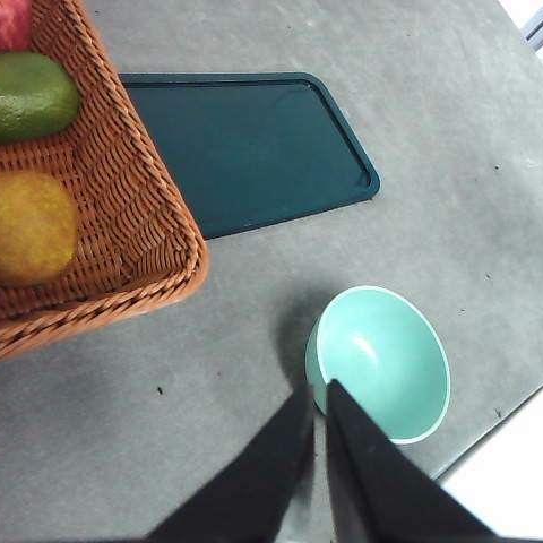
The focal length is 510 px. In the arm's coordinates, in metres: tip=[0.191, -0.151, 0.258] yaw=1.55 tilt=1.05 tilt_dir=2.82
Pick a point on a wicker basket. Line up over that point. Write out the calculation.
Wicker basket: at (143, 259)
Going straight down, the gripper lands at: (133, 541)
Error right in the picture ≈ -0.034 m
Error up in the picture ≈ 0.163 m
Picture right, in the arm's axes = (cos(yaw), sin(yaw)) = (cos(1.55), sin(1.55)) = (0.021, 1.000)
Picture up, in the arm's axes = (-sin(yaw), cos(yaw)) = (-1.000, 0.021)
Move = error right × picture right + error up × picture up = -0.034 × (0.021, 1.000) + 0.163 × (-1.000, 0.021) = (-0.164, -0.031) m
New position = tip + move = (0.191, -0.151) + (-0.164, -0.031) = (0.027, -0.182) m
Length of the move = √((-0.164)² + (-0.031)²) = 0.167 m
Lined up before moving (within 0.02 m)? 0.167 ≥ 0.02, so no
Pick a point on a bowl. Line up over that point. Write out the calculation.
Bowl: at (371, 342)
Going straight down, the gripper lands at: (133, 541)
Error right in the picture ≈ 0.162 m
Error up in the picture ≈ 0.159 m
Picture right, in the arm's axes = (cos(yaw), sin(yaw)) = (cos(1.55), sin(1.55)) = (0.021, 1.000)
Picture up, in the arm's axes = (-sin(yaw), cos(yaw)) = (-1.000, 0.021)
Move = error right × picture right + error up × picture up = 0.162 × (0.021, 1.000) + 0.159 × (-1.000, 0.021) = (-0.156, 0.165) m
New position = tip + move = (0.191, -0.151) + (-0.156, 0.165) = (0.035, 0.014) m
Length of the move = √((-0.156)² + 0.165²) = 0.227 m
Lined up before moving (within 0.02 m)? 0.227 ≥ 0.02, so no
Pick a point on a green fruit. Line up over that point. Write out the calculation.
Green fruit: at (9, 96)
Going straight down, the gripper lands at: (133, 541)
Error right in the picture ≈ -0.136 m
Error up in the picture ≈ 0.227 m
Picture right, in the arm's axes = (cos(yaw), sin(yaw)) = (cos(1.55), sin(1.55)) = (0.021, 1.000)
Picture up, in the arm's axes = (-sin(yaw), cos(yaw)) = (-1.000, 0.021)
Move = error right × picture right + error up × picture up = -0.136 × (0.021, 1.000) + 0.227 × (-1.000, 0.021) = (-0.230, -0.131) m
New position = tip + move = (0.191, -0.151) + (-0.230, -0.131) = (-0.039, -0.282) m
Length of the move = √((-0.230)² + (-0.131)²) = 0.265 m
Lined up before moving (within 0.02 m)? 0.265 ≥ 0.02, so no
